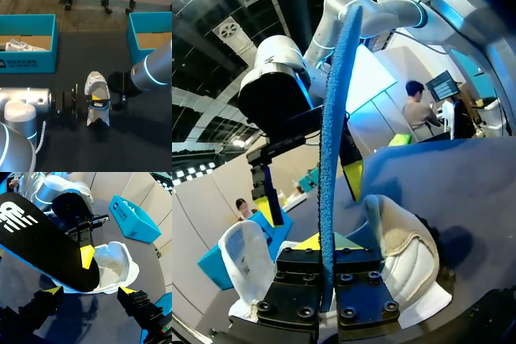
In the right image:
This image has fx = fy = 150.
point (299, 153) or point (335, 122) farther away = point (299, 153)
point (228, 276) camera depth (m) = 0.28
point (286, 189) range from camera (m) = 2.44
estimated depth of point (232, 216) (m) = 1.77
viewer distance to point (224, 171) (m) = 1.95
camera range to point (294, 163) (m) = 2.36
